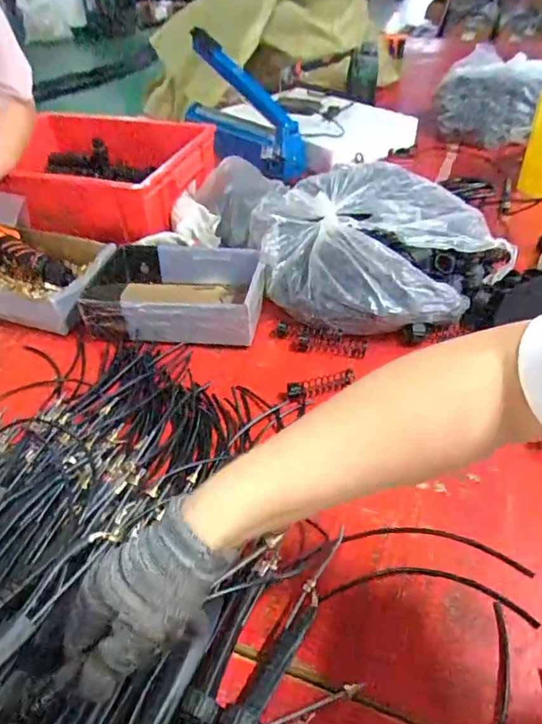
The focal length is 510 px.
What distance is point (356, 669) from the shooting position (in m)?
0.401

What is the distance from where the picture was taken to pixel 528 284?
731 millimetres

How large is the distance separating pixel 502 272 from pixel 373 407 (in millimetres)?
598

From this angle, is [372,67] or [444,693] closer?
[444,693]

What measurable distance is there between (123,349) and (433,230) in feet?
1.582

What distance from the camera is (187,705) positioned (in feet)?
1.154

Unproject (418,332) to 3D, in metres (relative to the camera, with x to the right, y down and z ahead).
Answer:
(0.199, -0.039, 0.696)

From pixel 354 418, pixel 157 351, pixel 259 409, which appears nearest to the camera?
pixel 354 418

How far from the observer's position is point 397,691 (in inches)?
15.35

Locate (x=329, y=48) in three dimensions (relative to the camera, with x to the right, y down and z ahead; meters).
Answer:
(0.155, -0.834, 1.431)

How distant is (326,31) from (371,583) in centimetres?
142.7

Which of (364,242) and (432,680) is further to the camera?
(364,242)

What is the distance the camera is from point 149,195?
837mm

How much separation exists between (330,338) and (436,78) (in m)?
1.584

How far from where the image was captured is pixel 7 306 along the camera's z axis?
2.519ft

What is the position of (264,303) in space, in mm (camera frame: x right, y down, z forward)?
(-11, -84, 752)

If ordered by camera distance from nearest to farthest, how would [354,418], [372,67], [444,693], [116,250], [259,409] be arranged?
[354,418] < [444,693] < [259,409] < [116,250] < [372,67]

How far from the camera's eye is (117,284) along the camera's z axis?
84.7 cm

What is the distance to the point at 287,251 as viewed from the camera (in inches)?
30.56

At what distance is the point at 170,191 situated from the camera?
0.882 m

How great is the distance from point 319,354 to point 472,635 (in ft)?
1.272

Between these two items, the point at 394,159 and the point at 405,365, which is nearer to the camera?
the point at 405,365

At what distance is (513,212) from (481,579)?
68.9 centimetres
